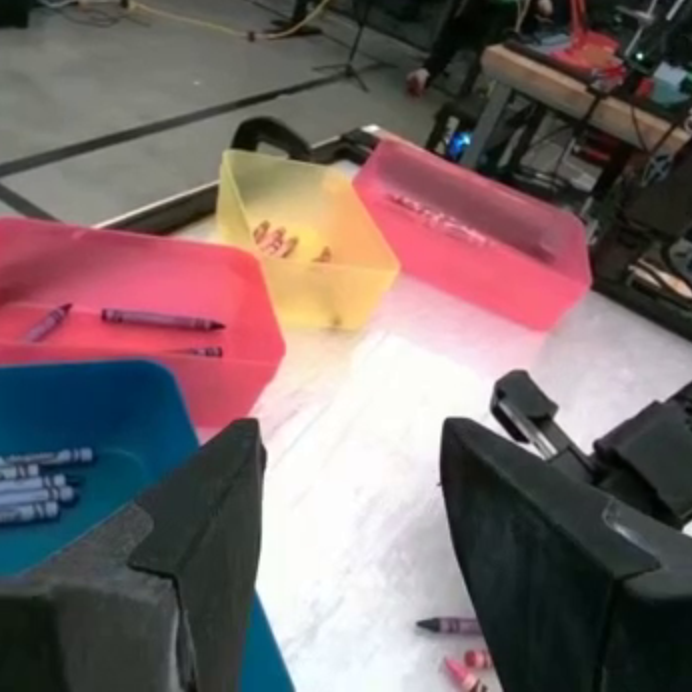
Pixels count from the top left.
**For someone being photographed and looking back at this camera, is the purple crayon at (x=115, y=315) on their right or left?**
right

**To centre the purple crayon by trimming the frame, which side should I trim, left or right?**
right

